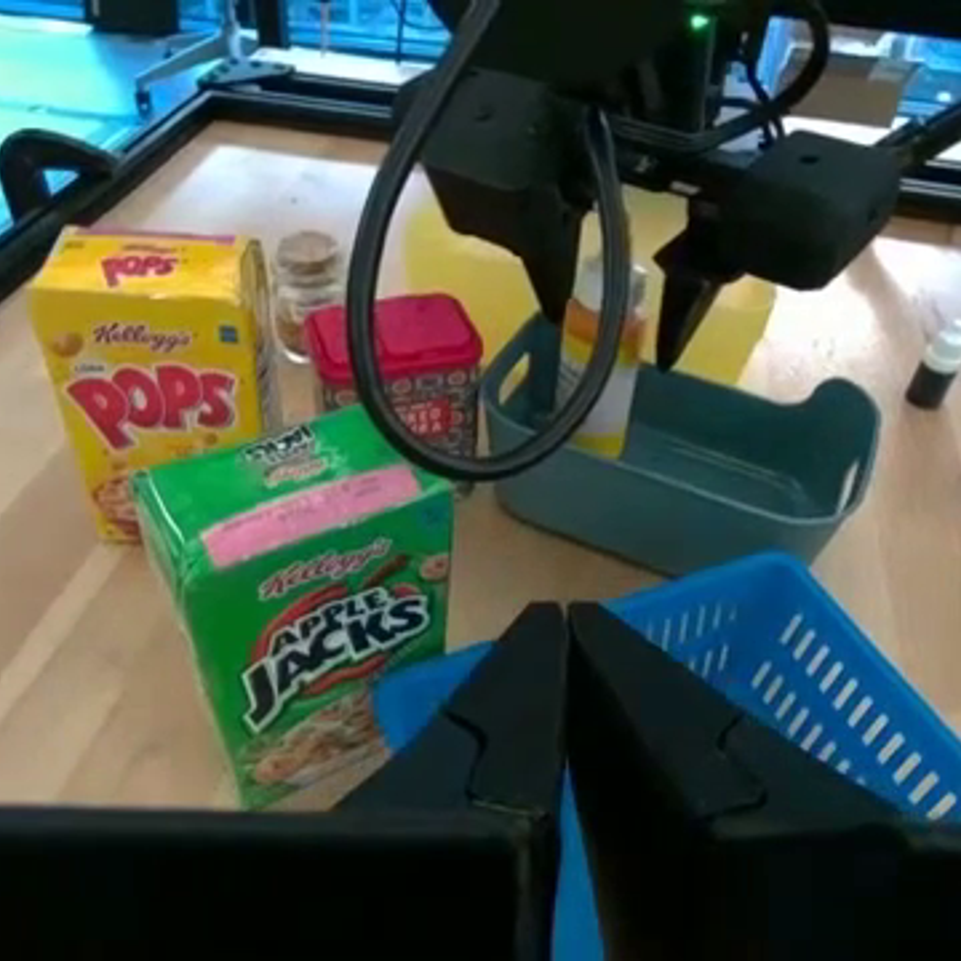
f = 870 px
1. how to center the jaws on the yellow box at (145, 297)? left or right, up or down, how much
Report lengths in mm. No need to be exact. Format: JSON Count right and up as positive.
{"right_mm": -119, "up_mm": 18}
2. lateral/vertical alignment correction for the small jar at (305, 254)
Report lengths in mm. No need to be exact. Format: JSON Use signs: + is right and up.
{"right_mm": -97, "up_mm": 19}
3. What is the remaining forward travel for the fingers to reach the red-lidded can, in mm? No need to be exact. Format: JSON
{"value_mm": 246}
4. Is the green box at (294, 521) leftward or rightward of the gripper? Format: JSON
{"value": "left"}
